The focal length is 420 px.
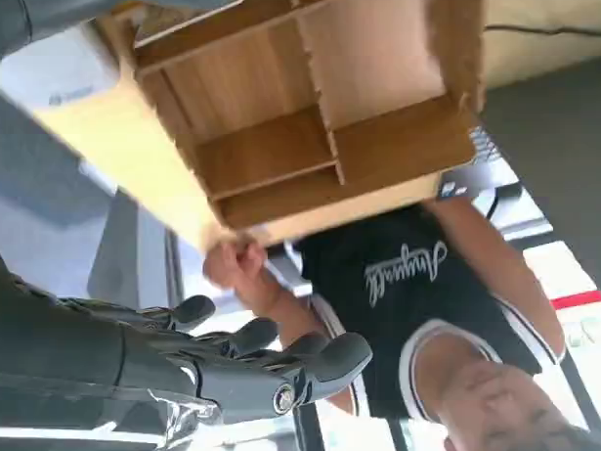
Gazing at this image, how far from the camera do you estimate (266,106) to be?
32.1cm

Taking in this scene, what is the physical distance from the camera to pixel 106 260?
4.553 ft

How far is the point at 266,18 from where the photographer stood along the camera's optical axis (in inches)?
9.29

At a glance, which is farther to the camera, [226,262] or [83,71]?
[226,262]

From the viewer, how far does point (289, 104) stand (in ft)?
1.06

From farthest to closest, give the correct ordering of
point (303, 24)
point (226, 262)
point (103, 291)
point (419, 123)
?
point (103, 291) → point (226, 262) → point (419, 123) → point (303, 24)

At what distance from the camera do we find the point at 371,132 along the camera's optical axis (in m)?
0.34

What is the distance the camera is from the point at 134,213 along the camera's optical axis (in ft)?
4.72

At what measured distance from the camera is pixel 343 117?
339 mm

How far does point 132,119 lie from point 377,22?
238 millimetres

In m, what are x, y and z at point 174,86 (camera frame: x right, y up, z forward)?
(-0.091, 0.100, 0.298)

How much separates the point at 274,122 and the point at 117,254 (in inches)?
48.50

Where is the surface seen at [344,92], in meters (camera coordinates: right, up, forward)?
(0.032, 0.100, 0.324)

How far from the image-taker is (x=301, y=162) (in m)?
0.31

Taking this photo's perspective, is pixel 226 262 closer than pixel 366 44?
No

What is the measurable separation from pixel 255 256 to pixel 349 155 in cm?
39.1

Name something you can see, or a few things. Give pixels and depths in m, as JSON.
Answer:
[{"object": "box", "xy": [305, 140], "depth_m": 0.316}, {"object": "white card reader", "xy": [56, 70], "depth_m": 0.290}]

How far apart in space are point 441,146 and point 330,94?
0.295 feet
